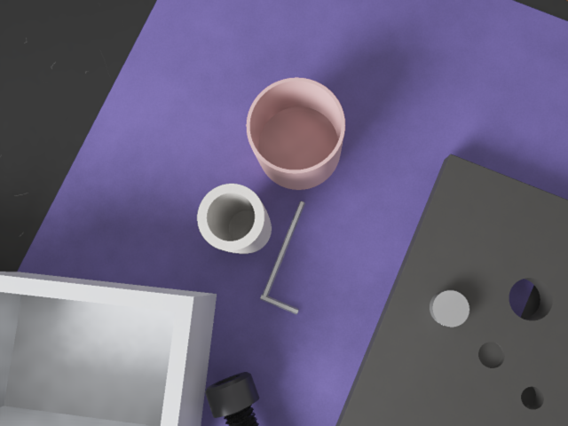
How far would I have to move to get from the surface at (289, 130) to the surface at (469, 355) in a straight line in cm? 14.8
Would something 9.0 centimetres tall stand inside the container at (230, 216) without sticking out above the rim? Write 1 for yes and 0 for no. 0
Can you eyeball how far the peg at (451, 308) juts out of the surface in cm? 0.8
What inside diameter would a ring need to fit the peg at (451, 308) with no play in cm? 1.7
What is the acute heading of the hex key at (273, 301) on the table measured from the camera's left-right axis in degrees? 68
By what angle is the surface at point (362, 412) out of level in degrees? 0
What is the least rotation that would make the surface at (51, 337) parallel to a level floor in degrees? 0
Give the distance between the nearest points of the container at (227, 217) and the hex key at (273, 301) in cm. 0.8
